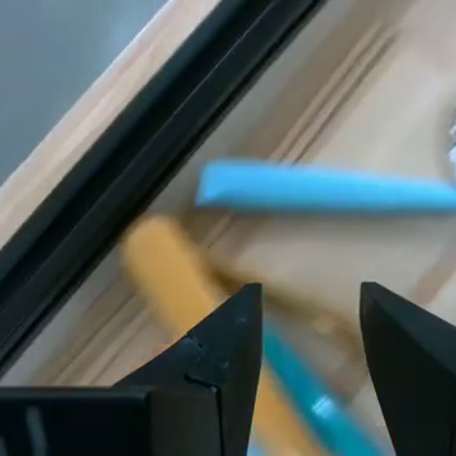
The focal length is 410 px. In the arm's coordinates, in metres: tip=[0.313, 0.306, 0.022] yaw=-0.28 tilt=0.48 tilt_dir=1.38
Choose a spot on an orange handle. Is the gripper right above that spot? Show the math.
Orange handle: pixel (171, 265)
Going straight down, the gripper lands at: (311, 299)
Offset right in the image ≈ -0.044 m
Offset up in the image ≈ 0.010 m
Image right, in the arm's axes = (cos(yaw), sin(yaw)) = (cos(-0.28), sin(-0.28)) = (0.961, -0.276)
Image up, in the arm's axes = (-sin(yaw), cos(yaw)) = (0.276, 0.961)
Move = offset right × image right + offset up × image up = -0.044 × (0.961, -0.276) + 0.010 × (0.276, 0.961) = (-0.040, 0.022) m
Goal = tip + move = (0.313, 0.306) + (-0.040, 0.022) = (0.273, 0.328) m
Distance to move = √((-0.040)² + 0.022²) = 0.046 m
Lined up (within 0.02 m)? 0.046 ≥ 0.02, so no
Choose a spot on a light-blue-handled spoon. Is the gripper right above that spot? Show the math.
Light-blue-handled spoon: pixel (338, 190)
Going straight down, the gripper lands at: (311, 299)
Offset right in the image ≈ 0.009 m
Offset up in the image ≈ 0.035 m
Image right, in the arm's axes = (cos(yaw), sin(yaw)) = (cos(-0.28), sin(-0.28)) = (0.961, -0.276)
Image up, in the arm's axes = (-sin(yaw), cos(yaw)) = (0.276, 0.961)
Move = offset right × image right + offset up × image up = 0.009 × (0.961, -0.276) + 0.035 × (0.276, 0.961) = (0.018, 0.031) m
Goal = tip + move = (0.313, 0.306) + (0.018, 0.031) = (0.331, 0.337) m
Distance to move = √(0.018² + 0.031²) = 0.036 m
Lined up (within 0.02 m)? 0.036 ≥ 0.02, so no
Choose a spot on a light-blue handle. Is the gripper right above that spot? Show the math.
Light-blue handle: pixel (305, 388)
Going straight down, the gripper lands at: (311, 299)
Offset right in the image ≈ -0.002 m
Offset up in the image ≈ -0.028 m
Image right, in the arm's axes = (cos(yaw), sin(yaw)) = (cos(-0.28), sin(-0.28)) = (0.961, -0.276)
Image up, in the arm's axes = (-sin(yaw), cos(yaw)) = (0.276, 0.961)
Move = offset right × image right + offset up × image up = -0.002 × (0.961, -0.276) + (-0.028) × (0.276, 0.961) = (-0.010, -0.026) m
Goal = tip + move = (0.313, 0.306) + (-0.010, -0.026) = (0.303, 0.280) m
Distance to move = √((-0.010)² + (-0.026)²) = 0.028 m
Lined up (within 0.02 m)? 0.028 ≥ 0.02, so no
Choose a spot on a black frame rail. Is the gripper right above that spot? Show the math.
Black frame rail: pixel (123, 190)
Going straight down, the gripper lands at: (311, 299)
Offset right in the image ≈ -0.057 m
Offset up in the image ≈ 0.033 m
Image right, in the arm's axes = (cos(yaw), sin(yaw)) = (cos(-0.28), sin(-0.28)) = (0.961, -0.276)
Image up, in the arm's axes = (-sin(yaw), cos(yaw)) = (0.276, 0.961)
Move = offset right × image right + offset up × image up = -0.057 × (0.961, -0.276) + 0.033 × (0.276, 0.961) = (-0.046, 0.047) m
Goal = tip + move = (0.313, 0.306) + (-0.046, 0.047) = (0.267, 0.353) m
Distance to move = √((-0.046)² + 0.047²) = 0.066 m
Lined up (within 0.02 m)? 0.066 ≥ 0.02, so no
